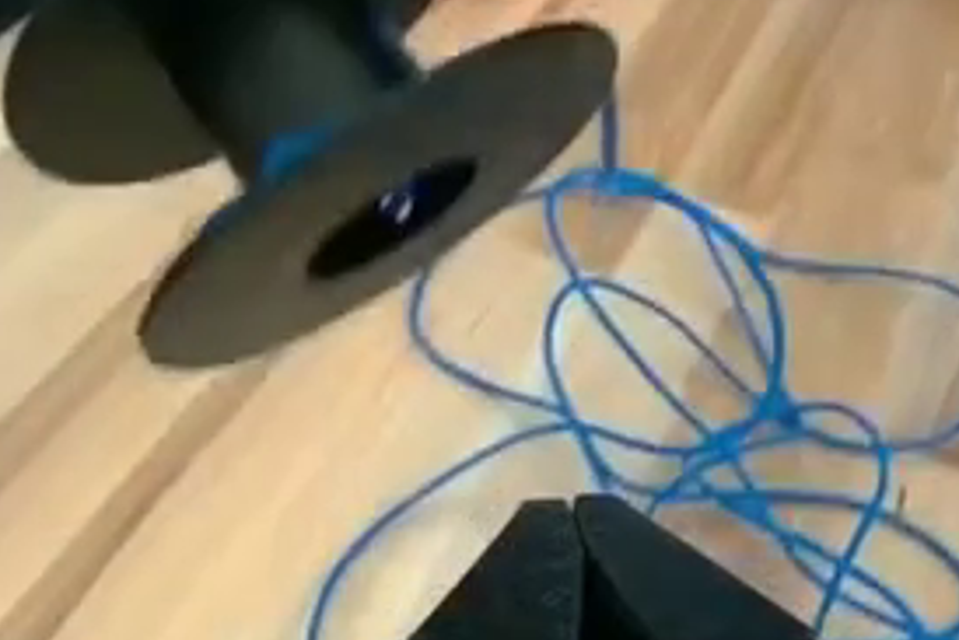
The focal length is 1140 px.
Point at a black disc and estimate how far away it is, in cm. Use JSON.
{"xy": [425, 162], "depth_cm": 12.6}
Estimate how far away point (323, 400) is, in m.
0.33
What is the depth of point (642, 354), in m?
0.34
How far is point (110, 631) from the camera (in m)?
0.28
